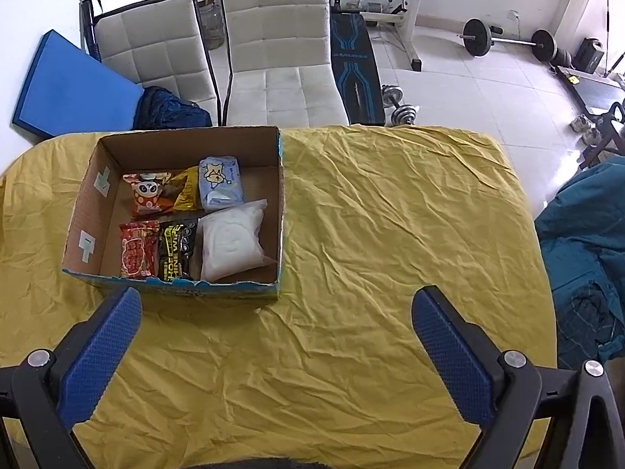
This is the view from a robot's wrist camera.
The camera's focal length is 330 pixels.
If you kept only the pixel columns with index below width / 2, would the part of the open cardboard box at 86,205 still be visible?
yes
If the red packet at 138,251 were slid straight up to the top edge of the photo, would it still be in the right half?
no
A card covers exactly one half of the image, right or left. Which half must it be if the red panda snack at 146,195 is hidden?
left
